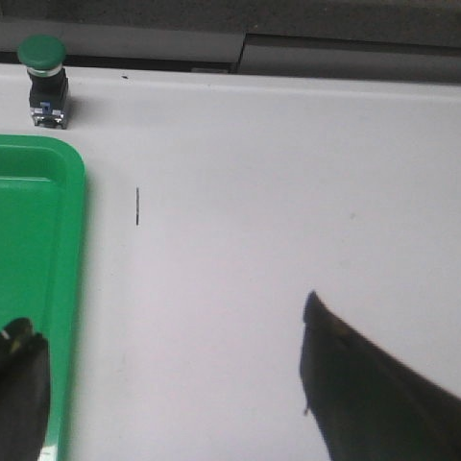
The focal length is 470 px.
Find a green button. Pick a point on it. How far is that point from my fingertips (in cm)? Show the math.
Where the fingertips would meet: pixel (174, 349), depth ≈ 11.7 cm
Green button: pixel (40, 52), depth ≈ 37.7 cm
Ahead = object depth - fingertip depth = 37.7 - 11.7 = 26.0 cm
Right of the fingertips ≈ -9.9 cm
Down from the fingertips ≈ -16.4 cm
Total distance = √(ahead² + right² + down²) = √(26.0² + (-9.9)² + (-16.4)²) = 32.3 cm
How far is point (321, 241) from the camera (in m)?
0.40
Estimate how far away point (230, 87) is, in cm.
48.3
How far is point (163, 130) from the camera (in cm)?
44.5
